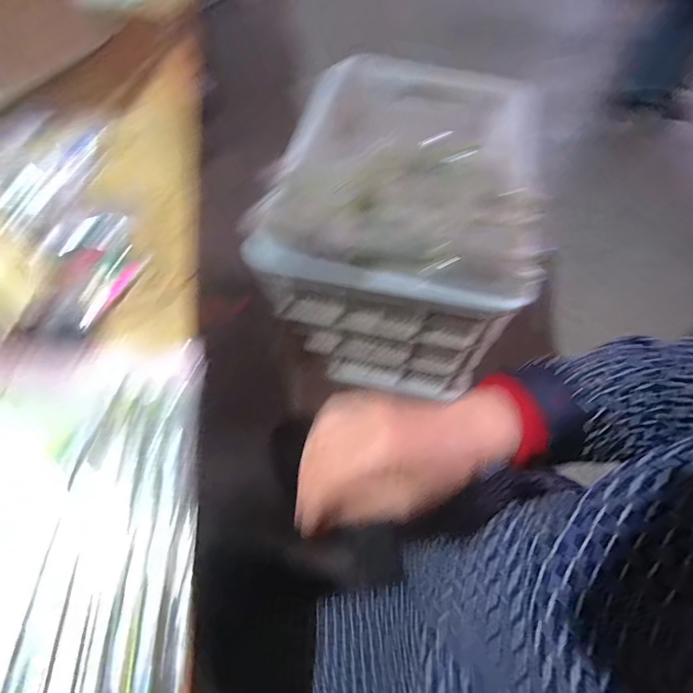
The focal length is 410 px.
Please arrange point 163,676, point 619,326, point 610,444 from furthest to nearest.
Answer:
point 619,326 → point 610,444 → point 163,676

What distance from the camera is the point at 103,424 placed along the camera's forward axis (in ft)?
0.96

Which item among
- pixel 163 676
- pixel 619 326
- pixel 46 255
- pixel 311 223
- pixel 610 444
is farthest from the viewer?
pixel 619 326

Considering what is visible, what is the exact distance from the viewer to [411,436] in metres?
0.26

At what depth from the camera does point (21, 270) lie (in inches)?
15.33

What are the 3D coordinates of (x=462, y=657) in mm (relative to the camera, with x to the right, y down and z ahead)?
(62, 165, 215)

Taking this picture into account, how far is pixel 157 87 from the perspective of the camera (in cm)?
62.2

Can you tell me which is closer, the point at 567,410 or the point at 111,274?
the point at 567,410

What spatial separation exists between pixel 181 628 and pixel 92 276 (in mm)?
328

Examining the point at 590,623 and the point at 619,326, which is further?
the point at 619,326

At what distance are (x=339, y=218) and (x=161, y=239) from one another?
0.752 ft

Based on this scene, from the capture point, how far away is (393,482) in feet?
0.85

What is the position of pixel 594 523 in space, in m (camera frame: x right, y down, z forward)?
(0.132, 0.094, 0.216)

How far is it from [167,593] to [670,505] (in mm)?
313

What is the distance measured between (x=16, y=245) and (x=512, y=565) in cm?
50.4

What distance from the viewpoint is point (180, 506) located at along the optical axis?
30.9cm

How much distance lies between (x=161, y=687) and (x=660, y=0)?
260.8 centimetres

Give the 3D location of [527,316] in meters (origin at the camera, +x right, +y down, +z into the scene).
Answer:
(0.585, -0.097, 1.309)

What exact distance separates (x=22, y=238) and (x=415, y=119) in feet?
2.71

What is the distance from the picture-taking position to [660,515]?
210 mm

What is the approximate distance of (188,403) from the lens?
338mm

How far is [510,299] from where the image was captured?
0.56 metres
